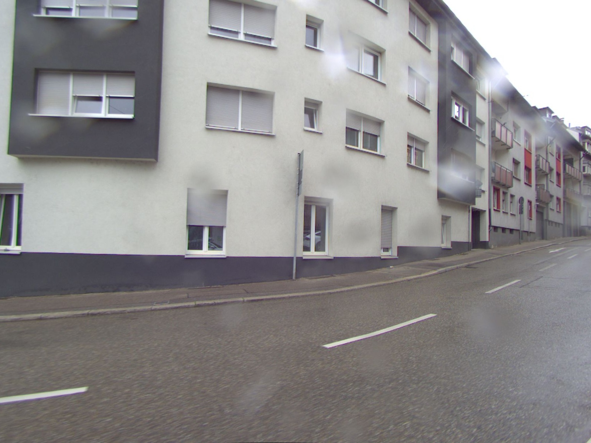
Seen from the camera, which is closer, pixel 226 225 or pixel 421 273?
pixel 226 225

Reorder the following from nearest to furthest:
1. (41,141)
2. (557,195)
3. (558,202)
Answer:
(41,141) → (558,202) → (557,195)

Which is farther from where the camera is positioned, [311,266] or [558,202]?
[558,202]

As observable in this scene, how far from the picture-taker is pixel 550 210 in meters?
39.9

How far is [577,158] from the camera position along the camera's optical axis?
50062mm

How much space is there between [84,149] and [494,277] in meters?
13.1

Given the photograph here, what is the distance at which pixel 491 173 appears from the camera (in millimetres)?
24334

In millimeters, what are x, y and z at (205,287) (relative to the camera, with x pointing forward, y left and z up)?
(10723, 2706, -1883)

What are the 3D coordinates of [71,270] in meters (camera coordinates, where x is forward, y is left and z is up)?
(10.30, 6.59, -1.37)

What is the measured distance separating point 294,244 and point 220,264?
8.30 ft

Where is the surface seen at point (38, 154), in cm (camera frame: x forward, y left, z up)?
(1013, 745, 187)

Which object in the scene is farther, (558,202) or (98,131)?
(558,202)

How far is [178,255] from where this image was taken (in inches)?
425

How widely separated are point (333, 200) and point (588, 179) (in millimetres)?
56623

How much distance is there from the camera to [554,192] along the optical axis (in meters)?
41.5

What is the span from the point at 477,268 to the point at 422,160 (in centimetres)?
580

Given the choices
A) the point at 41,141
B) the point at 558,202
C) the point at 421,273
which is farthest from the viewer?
the point at 558,202

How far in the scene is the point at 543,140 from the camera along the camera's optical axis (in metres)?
35.3

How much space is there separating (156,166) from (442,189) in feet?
44.4

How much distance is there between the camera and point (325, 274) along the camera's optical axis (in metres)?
12.7

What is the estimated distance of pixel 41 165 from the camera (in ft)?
34.3

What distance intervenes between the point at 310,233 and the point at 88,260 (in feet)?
23.3

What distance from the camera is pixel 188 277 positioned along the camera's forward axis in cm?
1088
